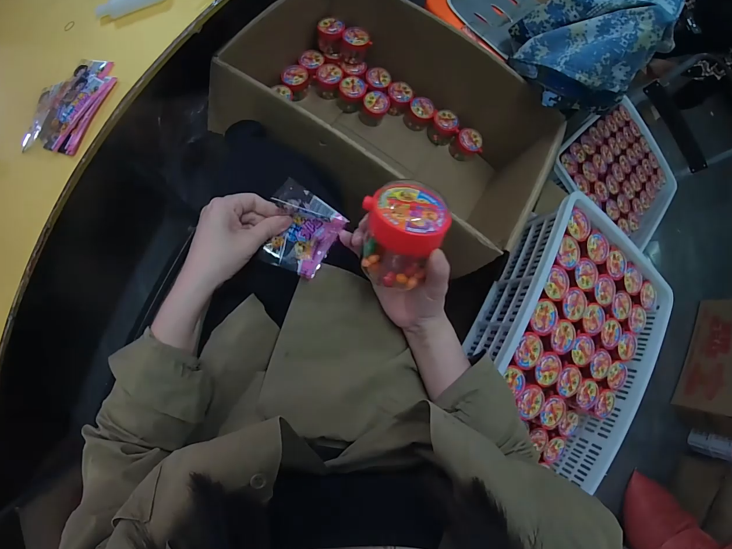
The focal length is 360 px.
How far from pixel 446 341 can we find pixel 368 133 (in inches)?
26.31

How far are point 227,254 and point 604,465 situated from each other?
82.0 cm

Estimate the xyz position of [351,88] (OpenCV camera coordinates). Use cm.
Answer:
(-3.0, -45.0, 78.3)

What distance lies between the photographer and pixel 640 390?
59.9 centimetres

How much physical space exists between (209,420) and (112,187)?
0.624 metres

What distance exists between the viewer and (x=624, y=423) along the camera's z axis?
58.7 cm

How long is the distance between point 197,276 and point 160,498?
0.675 ft

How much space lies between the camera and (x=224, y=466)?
17.7cm

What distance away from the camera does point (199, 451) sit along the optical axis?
0.604 feet

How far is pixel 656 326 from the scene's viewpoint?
63.9 cm

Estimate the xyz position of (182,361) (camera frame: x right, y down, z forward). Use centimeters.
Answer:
(-17.8, 8.4, 30.9)

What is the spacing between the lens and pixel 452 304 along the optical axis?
35.99 inches

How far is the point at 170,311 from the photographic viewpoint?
30.2 centimetres

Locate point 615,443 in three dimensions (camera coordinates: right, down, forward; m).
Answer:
(0.554, 0.361, 0.579)

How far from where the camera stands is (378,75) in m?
0.803

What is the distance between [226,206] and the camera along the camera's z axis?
1.056 ft
